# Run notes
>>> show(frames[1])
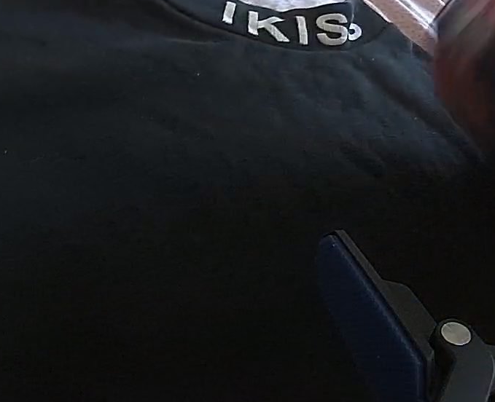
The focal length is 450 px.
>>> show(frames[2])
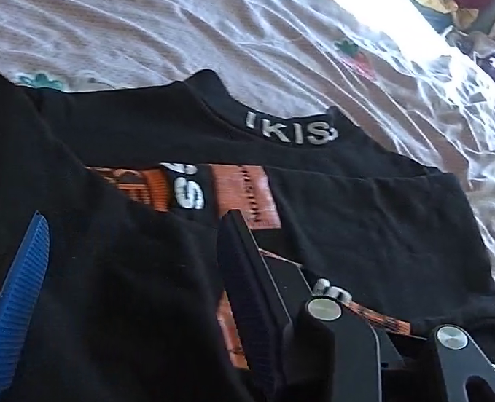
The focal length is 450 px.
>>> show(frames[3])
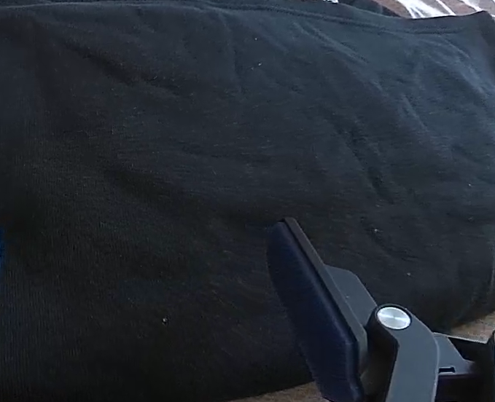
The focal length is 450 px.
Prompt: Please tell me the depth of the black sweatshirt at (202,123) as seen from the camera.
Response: From the lens, the black sweatshirt at (202,123) is about 17.1 cm away.

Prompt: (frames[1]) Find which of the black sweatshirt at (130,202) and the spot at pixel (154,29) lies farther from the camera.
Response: Between the black sweatshirt at (130,202) and the spot at pixel (154,29), the greater distance from the camera belongs to the spot at pixel (154,29).

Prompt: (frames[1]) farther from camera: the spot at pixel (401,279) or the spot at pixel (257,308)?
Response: Of the spot at pixel (401,279) and the spot at pixel (257,308), the camera is farther from the spot at pixel (401,279).

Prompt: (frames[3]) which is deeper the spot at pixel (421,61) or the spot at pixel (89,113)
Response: Looking at the spot at pixel (421,61) and the spot at pixel (89,113), the one further back is the spot at pixel (421,61).

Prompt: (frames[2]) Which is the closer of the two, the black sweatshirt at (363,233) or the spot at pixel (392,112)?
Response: The nearer to the camera, of the black sweatshirt at (363,233) and the spot at pixel (392,112), is the black sweatshirt at (363,233).

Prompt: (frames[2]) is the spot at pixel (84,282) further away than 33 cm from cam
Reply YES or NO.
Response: NO

